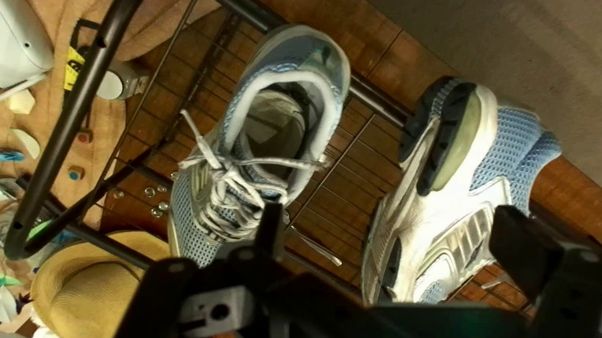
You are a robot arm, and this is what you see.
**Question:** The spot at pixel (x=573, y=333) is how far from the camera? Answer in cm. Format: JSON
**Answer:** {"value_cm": 7.5}

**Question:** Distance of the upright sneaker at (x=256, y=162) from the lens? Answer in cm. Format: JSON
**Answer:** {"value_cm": 26.4}

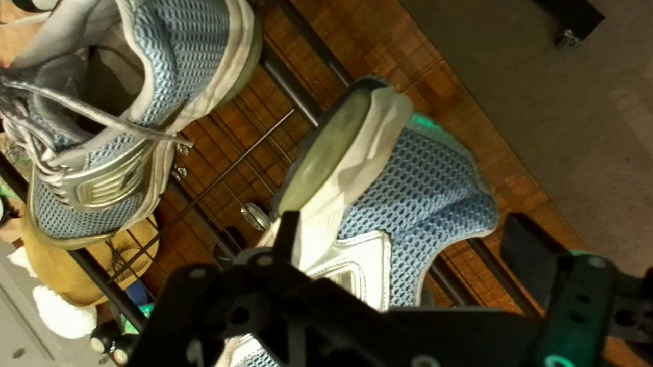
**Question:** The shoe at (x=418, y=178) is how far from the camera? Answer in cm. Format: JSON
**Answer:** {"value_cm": 18.9}

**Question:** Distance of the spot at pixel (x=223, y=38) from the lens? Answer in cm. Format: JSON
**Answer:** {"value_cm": 21.4}

